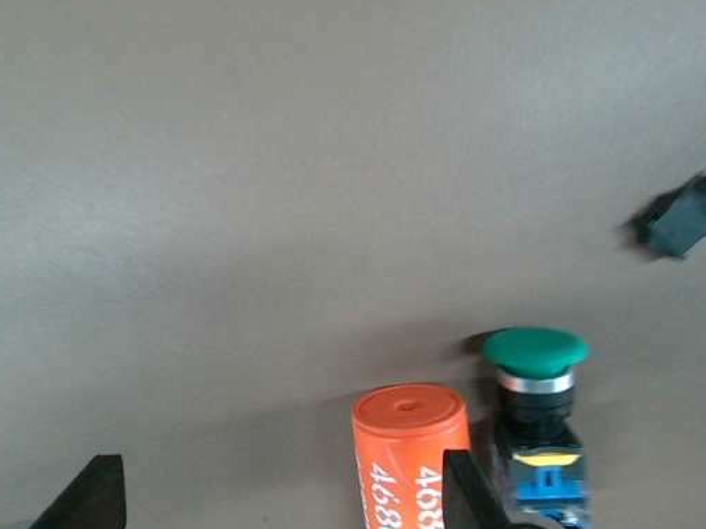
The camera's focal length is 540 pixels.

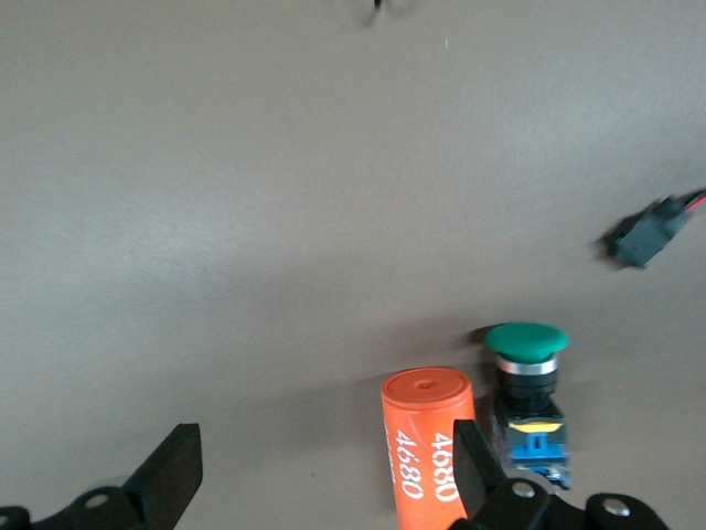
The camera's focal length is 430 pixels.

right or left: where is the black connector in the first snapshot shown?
right
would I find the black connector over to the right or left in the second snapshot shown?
right
